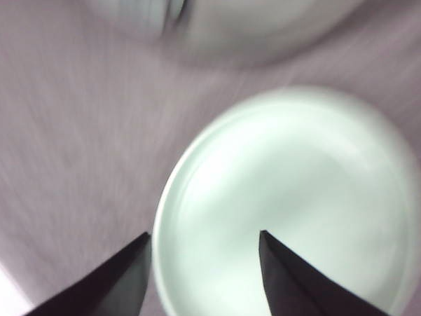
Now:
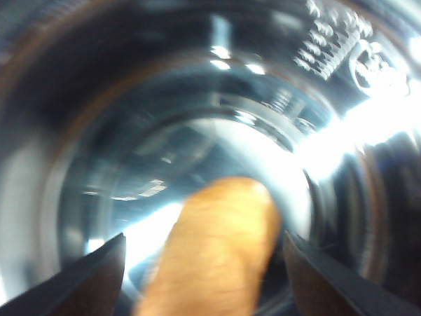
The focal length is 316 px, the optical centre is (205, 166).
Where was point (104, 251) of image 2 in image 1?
on the gripper
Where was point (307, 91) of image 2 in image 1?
out of view
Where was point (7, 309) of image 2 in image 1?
on the gripper
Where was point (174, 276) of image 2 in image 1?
out of view
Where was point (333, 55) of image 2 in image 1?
out of view
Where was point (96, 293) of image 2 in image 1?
on the gripper
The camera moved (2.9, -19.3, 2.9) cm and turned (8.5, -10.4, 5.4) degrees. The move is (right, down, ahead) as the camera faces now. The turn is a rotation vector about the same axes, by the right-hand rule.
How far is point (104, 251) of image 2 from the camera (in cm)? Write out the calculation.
Match in image 1: it moves with the camera, so can't triangulate
Depth ≈ 10.6 cm
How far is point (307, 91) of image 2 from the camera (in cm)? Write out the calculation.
Match in image 1: out of view, so can't triangulate
Depth ≈ 17.1 cm
